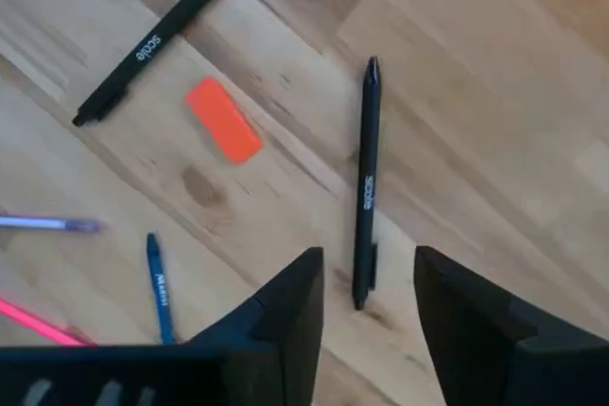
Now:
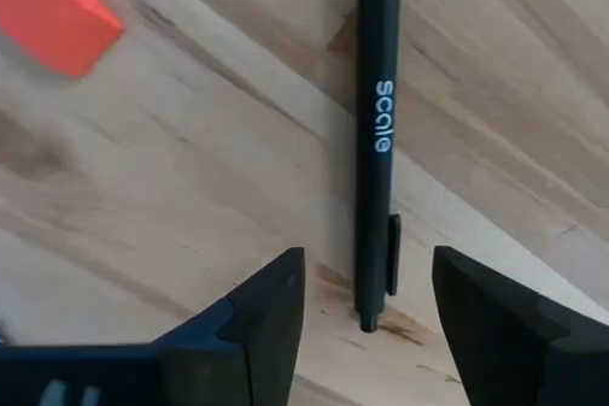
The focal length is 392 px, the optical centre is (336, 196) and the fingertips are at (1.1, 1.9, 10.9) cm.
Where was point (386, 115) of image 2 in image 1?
[369, 191]
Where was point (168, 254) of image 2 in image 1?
[258, 252]
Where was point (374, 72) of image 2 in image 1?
[365, 172]
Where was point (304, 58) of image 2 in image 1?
[336, 163]
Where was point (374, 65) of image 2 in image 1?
[365, 169]
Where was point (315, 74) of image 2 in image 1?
[340, 170]
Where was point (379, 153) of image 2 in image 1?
[365, 209]
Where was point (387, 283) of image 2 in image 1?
[370, 283]
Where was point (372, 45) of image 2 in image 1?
[364, 160]
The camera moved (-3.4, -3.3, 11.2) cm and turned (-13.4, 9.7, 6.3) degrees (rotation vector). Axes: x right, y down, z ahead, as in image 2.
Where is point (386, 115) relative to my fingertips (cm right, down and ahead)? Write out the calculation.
Same point in image 1: (369, 191)
Lens distortion: small
With the camera's turn undone = (369, 191) rotated by (13.4, -9.7, -6.3) degrees = (296, 97)
Disparity in x = 296 − 386 = -90 px
Pixels from centre = 296 − 336 = -40 px
Depth = (focal length × move right − pixels from centre × move ahead) / disparity = (392 × (-3.4) − (-40) × 11.2) / (-90) = (-1332.8 − (-448)) / (-90) = -884.8 / (-90) = 9.8 cm
Right of the camera = (x − centre x) × depth / focal length = (386 − 336) × 9.8 / 392 = 1.3 cm
Down from the camera = (y − centre y) × depth / focal length = (115 − 196) × 9.8 / 392 = -2.0 cm
Offset = (right, down, depth) − fingertips = (1.3, -2.0, 9.8) − (1.1, 1.9, 10.9) = (0.2, -3.9, -1.1) cm
Between the fingers? no
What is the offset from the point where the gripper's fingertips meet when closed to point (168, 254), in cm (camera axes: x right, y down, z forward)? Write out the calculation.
Same point in image 1: (258, 252)
Lens distortion: small
With the camera's turn undone = (258, 252) rotated by (13.4, -9.7, -6.3) degrees = (189, 173)
Disparity in y = 173 − 254 = -81 px
Pixels from centre = 173 − 196 = -23 px
Depth = (focal length × move down − pixels from centre × move ahead) / disparity = (392 × (-3.3) − (-23) × 11.2) / (-81) = (-1293.6 − (-257.6)) / (-81) = -1036 / (-81) = 12.8 cm
Right of the camera = (x − centre x) × depth / focal length = (168 − 336) × 12.8 / 392 = -5.5 cm
Down from the camera = (y − centre y) × depth / focal length = (254 − 196) × 12.8 / 392 = 1.9 cm
Offset = (right, down, depth) − fingertips = (-5.5, 1.9, 12.8) − (1.1, 1.9, 10.9) = (-6.6, 0.0, 1.9) cm
Between the fingers? no
